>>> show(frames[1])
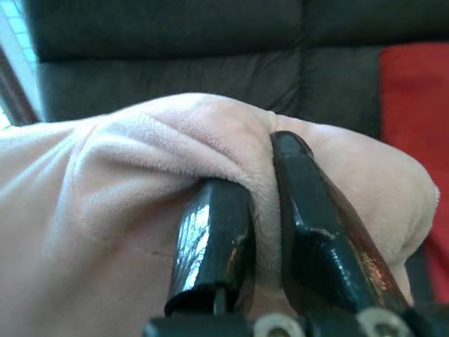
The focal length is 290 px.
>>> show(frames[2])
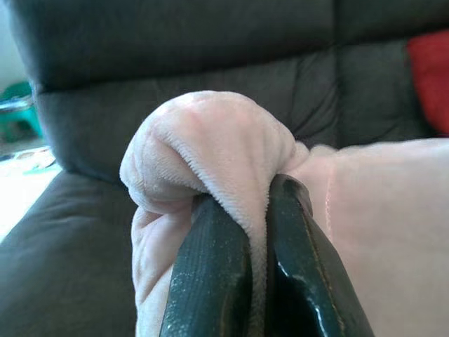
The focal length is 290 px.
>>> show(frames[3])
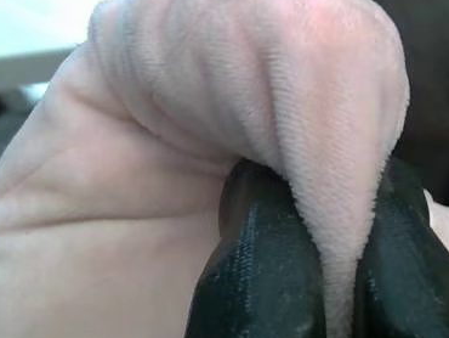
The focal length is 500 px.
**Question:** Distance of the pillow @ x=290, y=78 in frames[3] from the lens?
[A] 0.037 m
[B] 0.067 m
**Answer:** B

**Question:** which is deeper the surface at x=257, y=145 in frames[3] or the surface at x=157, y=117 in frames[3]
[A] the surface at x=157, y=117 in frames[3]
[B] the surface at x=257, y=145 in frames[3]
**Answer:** A

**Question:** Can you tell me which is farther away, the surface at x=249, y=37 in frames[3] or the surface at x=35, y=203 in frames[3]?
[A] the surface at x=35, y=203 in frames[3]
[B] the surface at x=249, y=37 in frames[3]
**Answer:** A

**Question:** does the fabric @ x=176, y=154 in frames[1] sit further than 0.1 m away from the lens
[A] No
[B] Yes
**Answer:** A

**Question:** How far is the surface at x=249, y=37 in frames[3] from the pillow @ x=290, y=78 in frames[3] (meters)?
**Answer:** 0.010 m

